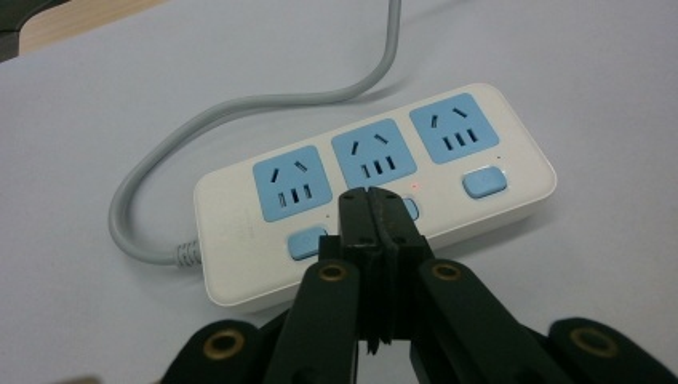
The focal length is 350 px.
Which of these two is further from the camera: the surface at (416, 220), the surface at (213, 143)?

The surface at (213, 143).

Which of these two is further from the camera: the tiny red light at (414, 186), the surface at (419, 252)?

The tiny red light at (414, 186).

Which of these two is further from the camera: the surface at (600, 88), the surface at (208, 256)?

The surface at (600, 88).

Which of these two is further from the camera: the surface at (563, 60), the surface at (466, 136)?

The surface at (563, 60).

